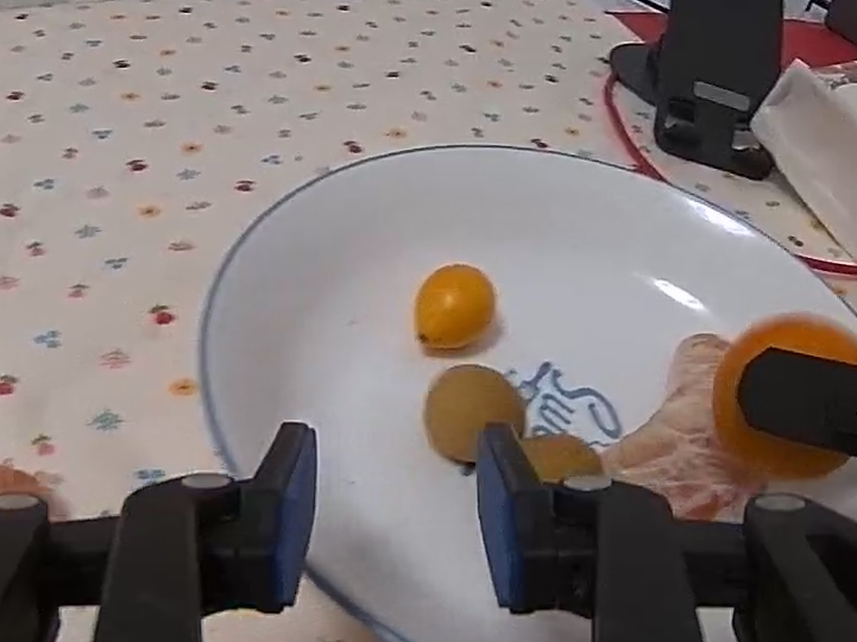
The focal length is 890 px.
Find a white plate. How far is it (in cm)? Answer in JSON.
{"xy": [603, 263], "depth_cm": 30.1}
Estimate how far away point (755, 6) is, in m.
0.428
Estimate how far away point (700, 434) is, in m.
0.235
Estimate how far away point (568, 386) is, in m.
0.267
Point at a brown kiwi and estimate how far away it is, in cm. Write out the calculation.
Position in the image: (471, 397)
Endpoints: (427, 435), (511, 385)
Apparent size = sqrt((511 - 427)**2 + (435 - 385)**2) = 98 px
Actual size ~ 2.5 cm
Distance = focal length * actual size / apparent size = 890 * 2.5 / 98 = 22.7 cm
